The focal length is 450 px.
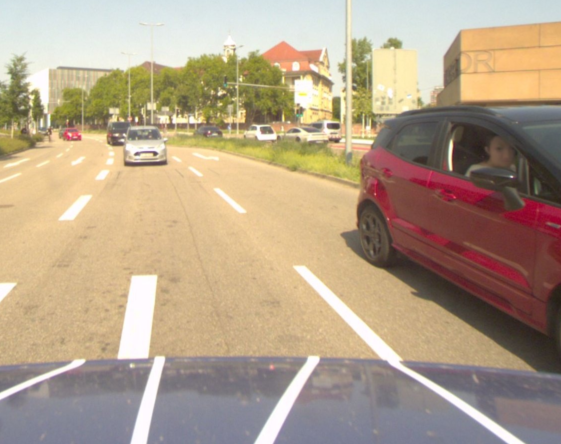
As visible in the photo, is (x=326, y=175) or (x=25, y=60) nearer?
(x=326, y=175)

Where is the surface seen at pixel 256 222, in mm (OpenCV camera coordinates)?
(-482, 9, 7796)

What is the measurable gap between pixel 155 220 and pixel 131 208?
1336 millimetres

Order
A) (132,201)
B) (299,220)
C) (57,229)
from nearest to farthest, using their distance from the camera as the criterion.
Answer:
1. (57,229)
2. (299,220)
3. (132,201)

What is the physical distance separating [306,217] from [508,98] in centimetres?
2849

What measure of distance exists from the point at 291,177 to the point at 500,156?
871 centimetres

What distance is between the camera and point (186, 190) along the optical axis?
37.1ft

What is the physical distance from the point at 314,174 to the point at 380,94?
2.95 meters

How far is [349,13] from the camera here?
1354 cm

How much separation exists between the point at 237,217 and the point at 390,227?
152 inches

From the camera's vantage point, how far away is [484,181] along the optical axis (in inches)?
166

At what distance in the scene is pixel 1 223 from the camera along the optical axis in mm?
7334

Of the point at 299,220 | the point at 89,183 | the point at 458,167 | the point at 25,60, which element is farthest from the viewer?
the point at 25,60

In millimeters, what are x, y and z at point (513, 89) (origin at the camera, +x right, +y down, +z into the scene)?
(13939, -8558, 32138)

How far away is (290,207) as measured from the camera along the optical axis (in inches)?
367

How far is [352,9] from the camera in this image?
13676 mm

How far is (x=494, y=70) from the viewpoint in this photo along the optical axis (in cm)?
3213

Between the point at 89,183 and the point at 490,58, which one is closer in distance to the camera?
the point at 89,183

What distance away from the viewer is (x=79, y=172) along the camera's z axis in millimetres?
15384

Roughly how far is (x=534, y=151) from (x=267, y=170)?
41.5 ft

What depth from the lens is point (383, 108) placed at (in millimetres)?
12010

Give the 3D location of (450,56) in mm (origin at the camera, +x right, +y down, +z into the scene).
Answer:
(13059, -13364, 39352)

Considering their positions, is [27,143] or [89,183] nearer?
[89,183]
